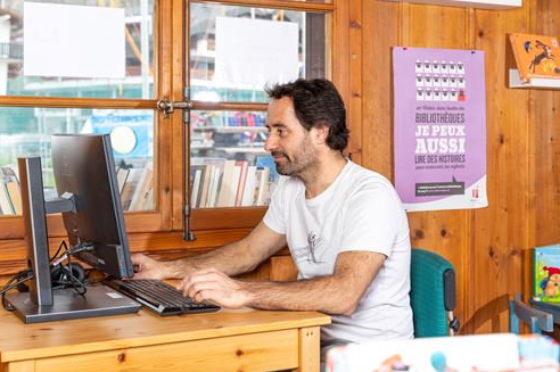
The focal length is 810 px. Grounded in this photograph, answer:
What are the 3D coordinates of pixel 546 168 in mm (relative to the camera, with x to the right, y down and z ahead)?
(1116, -71, 3368)

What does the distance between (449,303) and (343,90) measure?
0.93 m

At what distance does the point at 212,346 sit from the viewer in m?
1.89

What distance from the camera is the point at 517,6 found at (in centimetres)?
314

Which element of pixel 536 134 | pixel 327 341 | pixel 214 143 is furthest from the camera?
pixel 536 134

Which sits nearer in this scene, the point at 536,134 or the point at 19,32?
the point at 19,32

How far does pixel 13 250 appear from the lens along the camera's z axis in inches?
97.9

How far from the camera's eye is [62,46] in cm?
255

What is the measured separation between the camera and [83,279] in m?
2.23

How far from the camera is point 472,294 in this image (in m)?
3.23

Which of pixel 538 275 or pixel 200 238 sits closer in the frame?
pixel 200 238

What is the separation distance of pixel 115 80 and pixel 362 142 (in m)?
0.93

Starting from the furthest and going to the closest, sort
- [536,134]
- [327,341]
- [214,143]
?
1. [536,134]
2. [214,143]
3. [327,341]

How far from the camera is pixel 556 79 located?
10.7 ft

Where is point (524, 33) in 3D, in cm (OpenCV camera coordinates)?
(100, -62, 329)

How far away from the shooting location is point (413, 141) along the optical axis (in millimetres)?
3067

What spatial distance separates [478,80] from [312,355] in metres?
1.62

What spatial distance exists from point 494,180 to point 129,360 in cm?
193

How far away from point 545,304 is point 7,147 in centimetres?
211

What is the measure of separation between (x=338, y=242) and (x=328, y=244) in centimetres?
5

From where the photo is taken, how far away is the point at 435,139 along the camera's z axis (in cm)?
311

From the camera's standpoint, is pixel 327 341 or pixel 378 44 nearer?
pixel 327 341

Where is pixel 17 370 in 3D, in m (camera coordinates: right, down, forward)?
(-0.54, 0.38, 1.68)
